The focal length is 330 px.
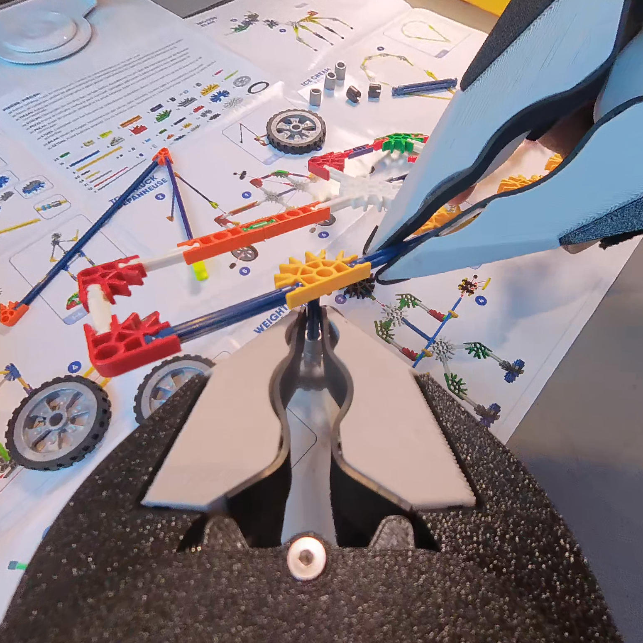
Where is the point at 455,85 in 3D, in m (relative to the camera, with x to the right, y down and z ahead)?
(0.114, -0.199, 0.304)

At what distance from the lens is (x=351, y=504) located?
0.07 m

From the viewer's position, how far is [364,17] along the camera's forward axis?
357 mm

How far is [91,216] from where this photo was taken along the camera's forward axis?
0.23 meters

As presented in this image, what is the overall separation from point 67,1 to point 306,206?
399mm

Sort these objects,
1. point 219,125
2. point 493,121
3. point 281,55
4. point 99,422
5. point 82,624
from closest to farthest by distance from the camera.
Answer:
point 82,624 < point 493,121 < point 99,422 < point 219,125 < point 281,55

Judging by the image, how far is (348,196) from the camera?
219 millimetres

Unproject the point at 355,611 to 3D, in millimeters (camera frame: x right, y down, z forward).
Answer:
(5, 40, 43)

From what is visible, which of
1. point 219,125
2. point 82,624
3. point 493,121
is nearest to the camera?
point 82,624

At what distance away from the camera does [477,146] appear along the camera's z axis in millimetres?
120

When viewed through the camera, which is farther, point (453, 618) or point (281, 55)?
point (281, 55)

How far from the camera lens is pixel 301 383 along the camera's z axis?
17.2 centimetres

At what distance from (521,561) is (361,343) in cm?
6.9

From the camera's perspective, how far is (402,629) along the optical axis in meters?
0.04

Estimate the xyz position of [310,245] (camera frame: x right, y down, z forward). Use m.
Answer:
(-0.008, -0.047, 0.220)

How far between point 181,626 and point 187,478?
0.03 meters

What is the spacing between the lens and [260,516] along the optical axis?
0.07 metres

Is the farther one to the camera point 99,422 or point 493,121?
point 99,422

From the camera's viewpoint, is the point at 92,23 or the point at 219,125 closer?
the point at 219,125

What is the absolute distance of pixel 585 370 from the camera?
0.595 feet

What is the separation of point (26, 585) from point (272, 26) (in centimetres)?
44.1

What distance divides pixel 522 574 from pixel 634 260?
24.7 centimetres

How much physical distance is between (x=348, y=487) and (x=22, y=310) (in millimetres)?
216
